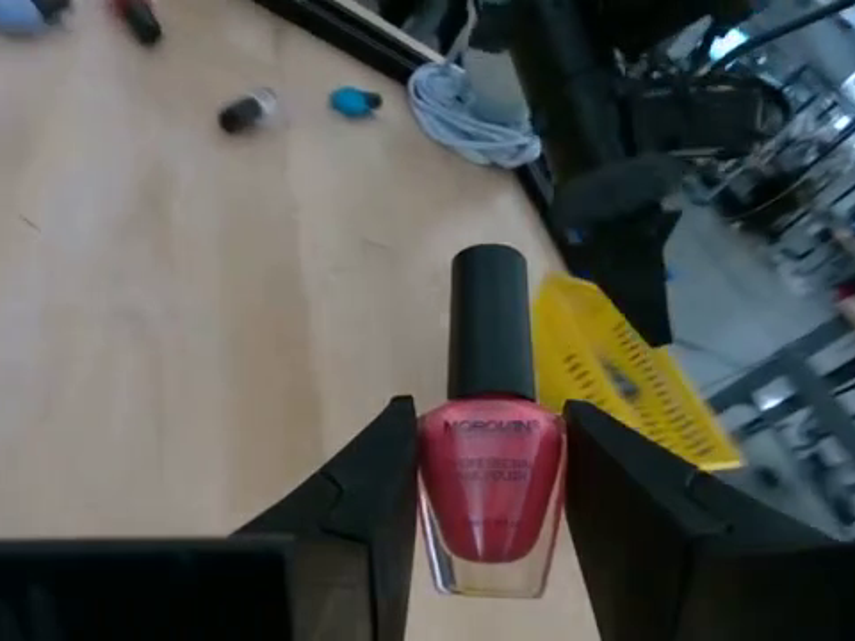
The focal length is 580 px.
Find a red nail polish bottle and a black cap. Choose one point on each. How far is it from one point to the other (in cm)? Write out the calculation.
Red nail polish bottle: pixel (490, 437), depth ≈ 9.2 cm
Black cap: pixel (490, 335), depth ≈ 10.4 cm
Offset across the image ≈ 1.6 cm
Depth offset = 10.4 - 9.2 = 1.2 cm
Total distance = sqrt(offset across the image^2 + depth offset^2) = sqrt(1.6^2 + 1.2^2) = 2.0 cm
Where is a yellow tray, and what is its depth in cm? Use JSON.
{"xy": [574, 364], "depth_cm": 36.3}
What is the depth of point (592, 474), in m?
0.08
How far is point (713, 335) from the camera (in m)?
3.32
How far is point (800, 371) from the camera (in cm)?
230.1
